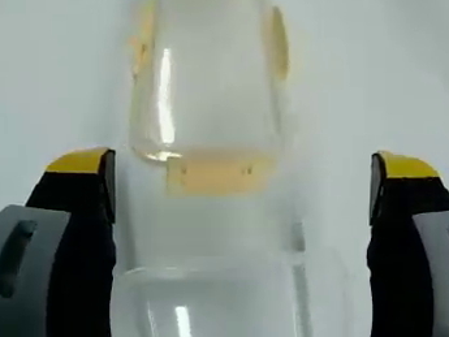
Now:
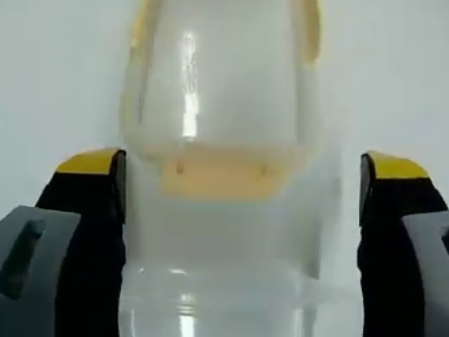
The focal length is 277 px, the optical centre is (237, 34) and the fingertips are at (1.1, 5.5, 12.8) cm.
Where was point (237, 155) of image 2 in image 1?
[225, 156]
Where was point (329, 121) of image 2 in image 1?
[303, 127]
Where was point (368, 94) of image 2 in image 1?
[335, 103]
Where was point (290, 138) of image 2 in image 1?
[270, 141]
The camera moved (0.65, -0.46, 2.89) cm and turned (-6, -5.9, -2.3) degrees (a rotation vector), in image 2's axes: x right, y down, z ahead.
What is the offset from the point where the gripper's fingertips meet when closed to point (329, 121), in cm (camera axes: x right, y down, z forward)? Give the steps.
In image 1: (303, 127)
Lens distortion: large, but it mostly cancels out here
With the camera's turn undone = (303, 127) rotated by (6, 5.9, 2.3) degrees = (328, 101)
Parallax in y = 101 - 121 = -20 px
Pixels from centre = 101 - 34 = 67 px
Depth = (focal length * move down - pixels from centre * move ahead) / parallax = (277 * (-0.46) - 67 * 2.89) / (-20) = (-127.42 - 193.63) / (-20) = -321.05 / (-20) = 16.1 cm
Right of the camera ≈ 5.8 cm
Down from the camera ≈ 5.5 cm
From the fingertips = (right, down, depth) - fingertips = (5.8, 5.5, 16.1) - (1.1, 5.5, 12.8) = (4.7, 0.0, 3.3) cm
If I closed now, would that point be between the fingertips? no
